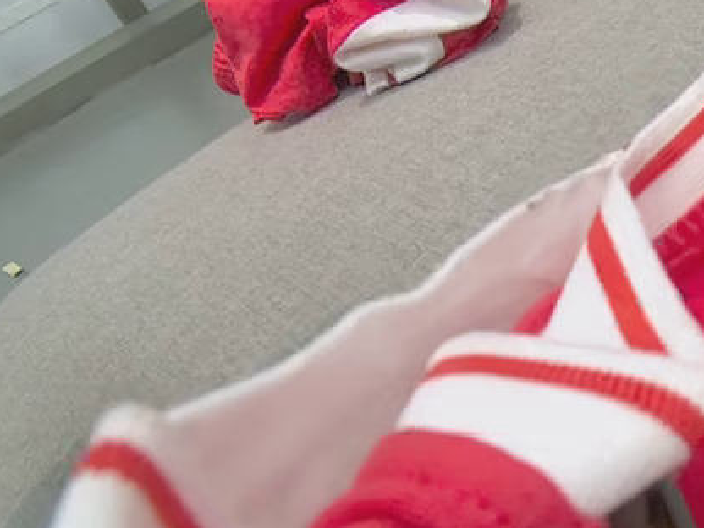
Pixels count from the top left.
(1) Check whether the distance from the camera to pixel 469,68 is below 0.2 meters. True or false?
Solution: False.
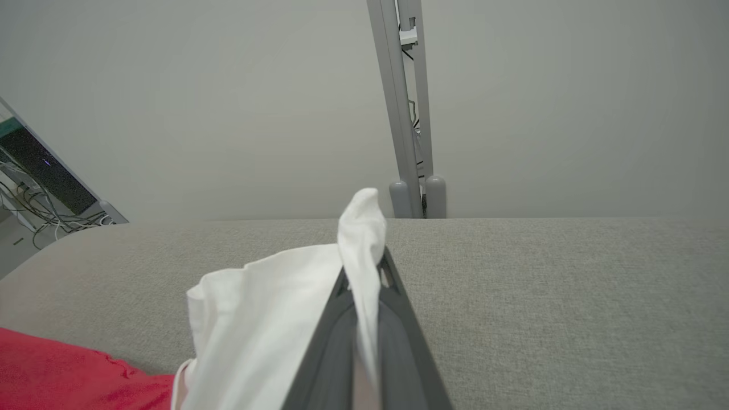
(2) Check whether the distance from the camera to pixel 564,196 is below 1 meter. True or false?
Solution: True.
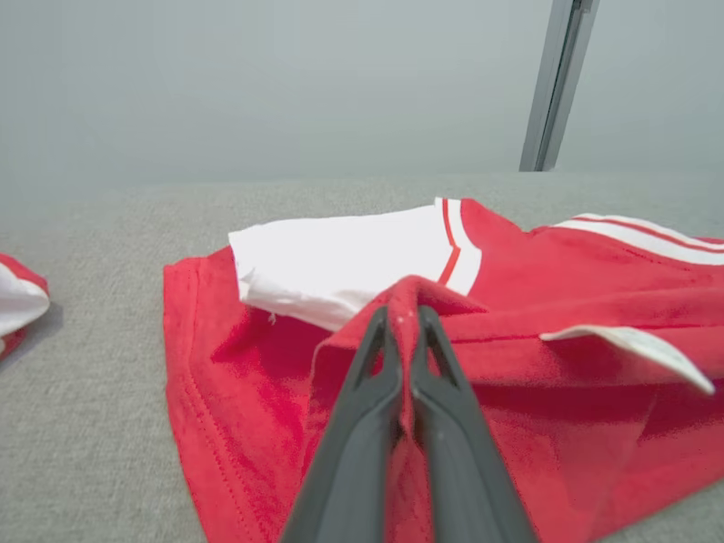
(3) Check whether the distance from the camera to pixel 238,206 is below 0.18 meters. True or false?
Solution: False.
